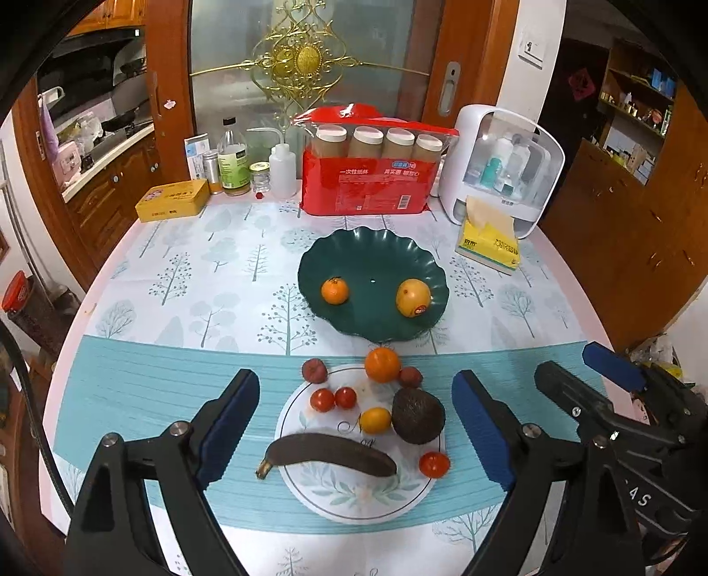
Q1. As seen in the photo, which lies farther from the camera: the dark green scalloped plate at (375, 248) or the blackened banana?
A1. dark green scalloped plate

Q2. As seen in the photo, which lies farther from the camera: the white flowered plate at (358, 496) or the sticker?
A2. sticker

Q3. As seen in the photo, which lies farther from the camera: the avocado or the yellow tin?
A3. yellow tin

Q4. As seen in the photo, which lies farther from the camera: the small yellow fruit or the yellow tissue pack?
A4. yellow tissue pack

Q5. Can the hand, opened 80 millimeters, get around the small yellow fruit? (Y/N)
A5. Y

